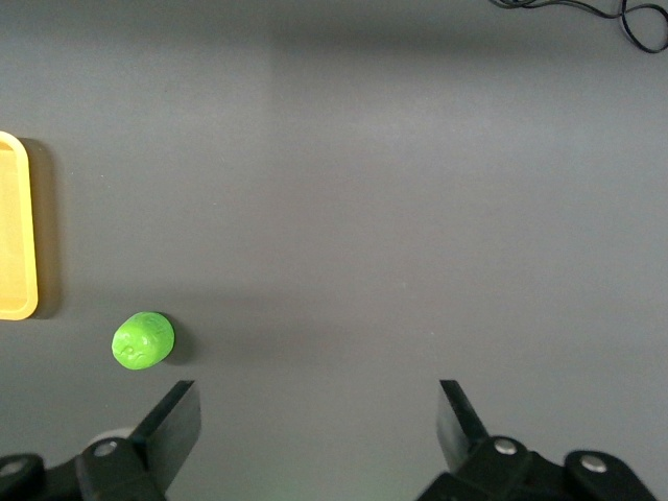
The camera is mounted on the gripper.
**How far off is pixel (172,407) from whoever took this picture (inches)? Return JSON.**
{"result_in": 5.1}

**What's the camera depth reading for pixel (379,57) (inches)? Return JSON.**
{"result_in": 20.9}

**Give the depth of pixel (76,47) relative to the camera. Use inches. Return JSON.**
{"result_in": 21.2}

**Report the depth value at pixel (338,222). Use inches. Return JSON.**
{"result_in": 22.4}

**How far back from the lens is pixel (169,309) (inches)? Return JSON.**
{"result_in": 23.5}

